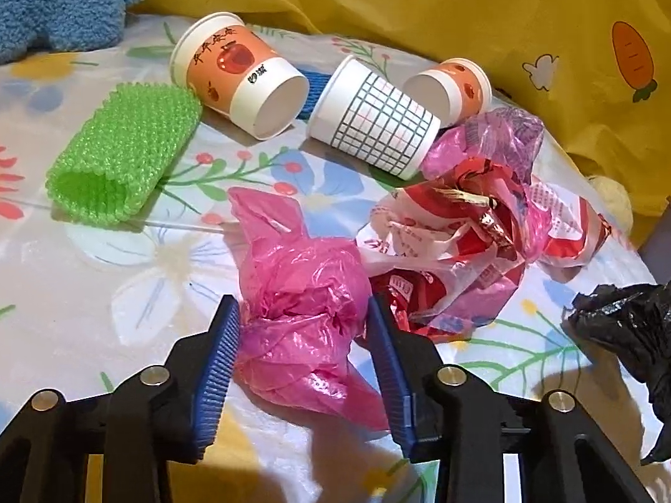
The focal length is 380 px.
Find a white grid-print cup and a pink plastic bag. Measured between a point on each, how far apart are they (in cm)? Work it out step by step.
White grid-print cup: at (362, 114), depth ~ 23.4 cm
Pink plastic bag: at (306, 289), depth ~ 10.9 cm
Difference in the image plane ~ 9.2 cm
Depth difference = 23.4 - 10.9 = 12.5 cm
Total distance = sqrt(difference in the image plane**2 + depth difference**2) = sqrt(9.2**2 + 12.5**2) = 15.5 cm
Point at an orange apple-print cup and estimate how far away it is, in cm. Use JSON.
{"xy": [233, 72], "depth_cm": 22.6}
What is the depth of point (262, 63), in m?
0.227
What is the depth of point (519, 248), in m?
0.138
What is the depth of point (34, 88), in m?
0.232
